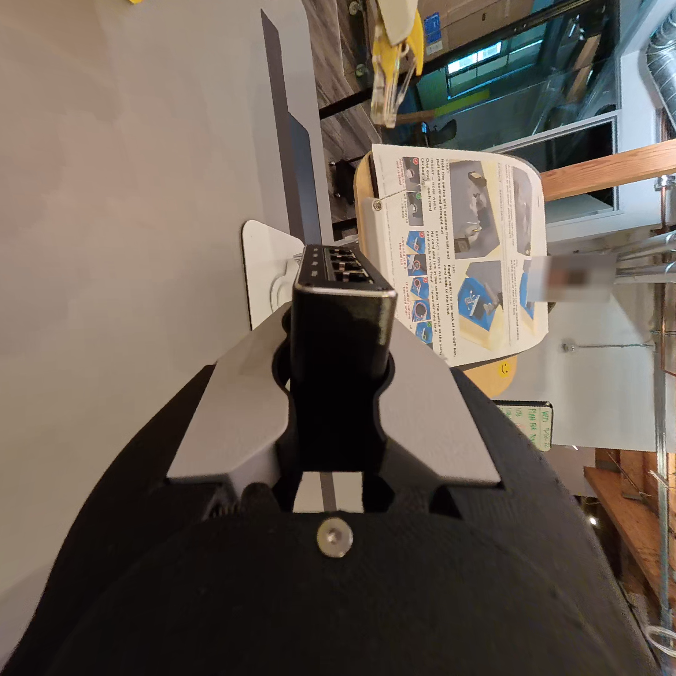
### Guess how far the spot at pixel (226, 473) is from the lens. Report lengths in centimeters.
Approximately 6.3 centimeters.

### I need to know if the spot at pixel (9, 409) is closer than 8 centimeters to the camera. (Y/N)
N.

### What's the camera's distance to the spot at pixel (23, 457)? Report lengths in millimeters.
Estimated at 186 millimeters.

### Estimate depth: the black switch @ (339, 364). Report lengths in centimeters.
The camera is 8.5 centimeters from the black switch @ (339, 364).

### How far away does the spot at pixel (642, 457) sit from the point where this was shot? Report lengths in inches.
Somewhere near 189.3 inches.

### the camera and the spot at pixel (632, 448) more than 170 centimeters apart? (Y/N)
Y.

